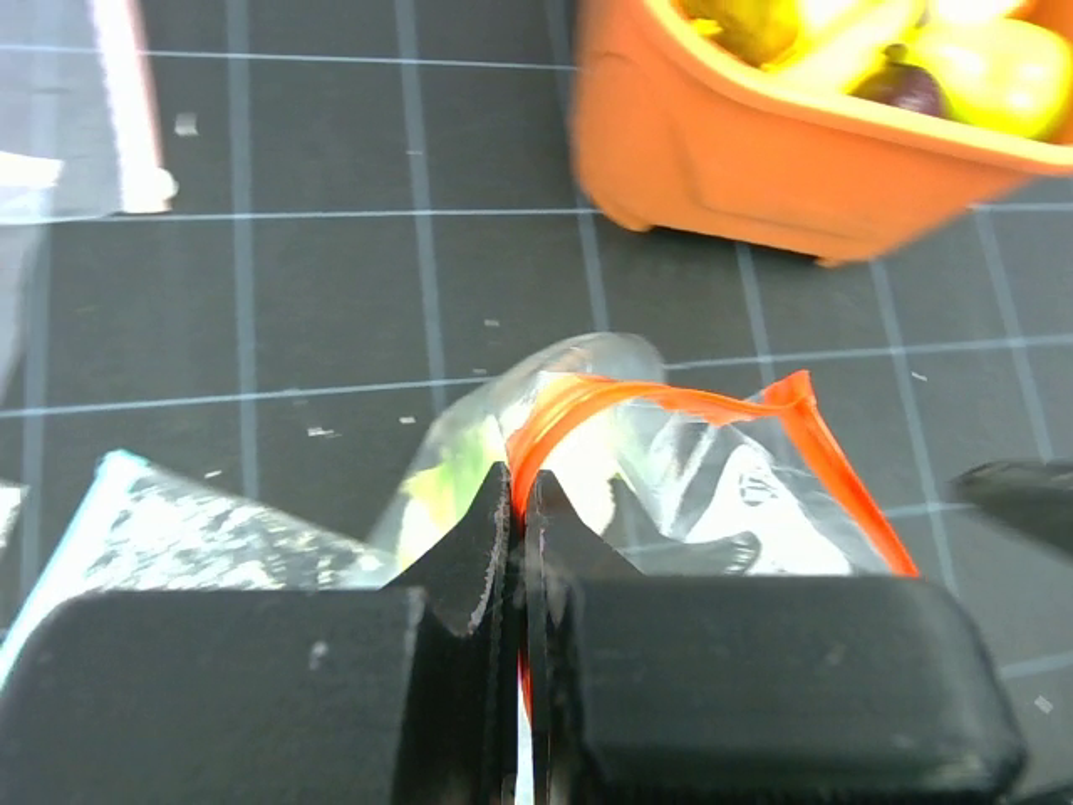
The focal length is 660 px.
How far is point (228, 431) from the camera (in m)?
0.351
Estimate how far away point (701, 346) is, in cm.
42.2
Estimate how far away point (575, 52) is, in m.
0.452
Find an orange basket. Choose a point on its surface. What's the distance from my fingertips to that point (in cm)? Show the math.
Where the fingertips would meet: pixel (523, 487), depth ≈ 14.9 cm
Orange basket: pixel (694, 143), depth ≈ 31.8 cm
Ahead = object depth − fingertip depth = 31.8 − 14.9 = 16.9 cm
Right of the fingertips ≈ 7.9 cm
Down from the fingertips ≈ -14.6 cm
Straight-line distance = √(ahead² + right² + down²) = √(16.9² + 7.9² + (-14.6)²) = 23.7 cm
